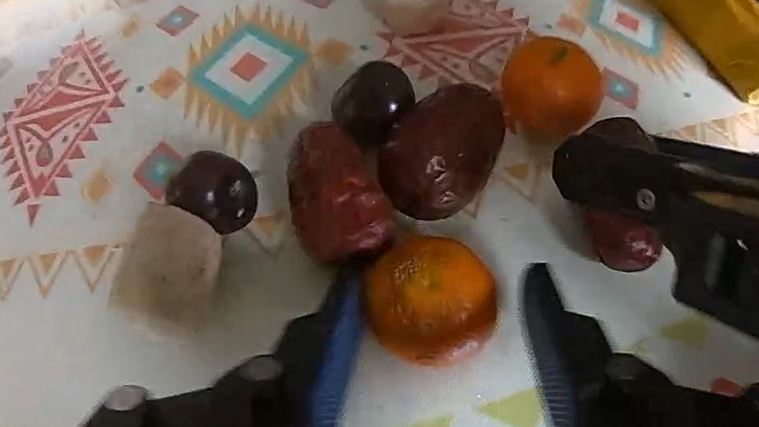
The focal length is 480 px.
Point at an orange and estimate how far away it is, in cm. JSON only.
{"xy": [431, 296], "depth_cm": 10.3}
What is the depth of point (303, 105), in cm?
16.9
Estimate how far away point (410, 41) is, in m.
0.198
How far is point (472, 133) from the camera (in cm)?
13.5
